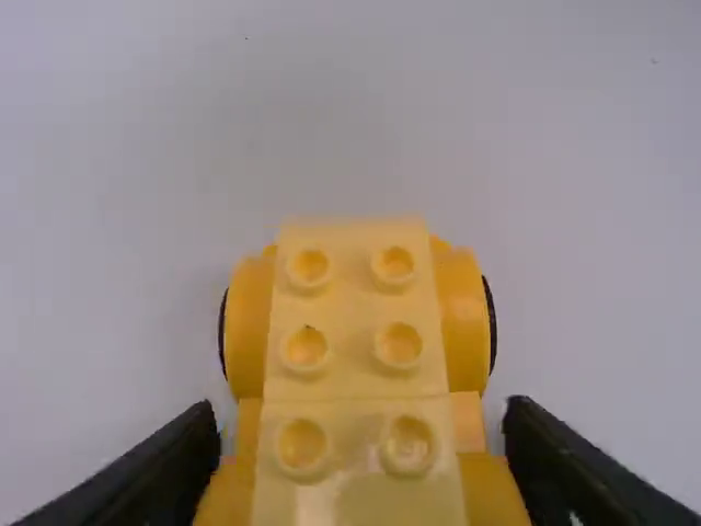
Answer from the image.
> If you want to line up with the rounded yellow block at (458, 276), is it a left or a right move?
Right.
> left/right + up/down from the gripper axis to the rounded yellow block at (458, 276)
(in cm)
Right 2.1 centimeters, then up 3.0 centimeters.
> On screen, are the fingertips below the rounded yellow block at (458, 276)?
Yes.
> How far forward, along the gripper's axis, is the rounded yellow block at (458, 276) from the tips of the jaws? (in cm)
Around 1.2 centimeters.
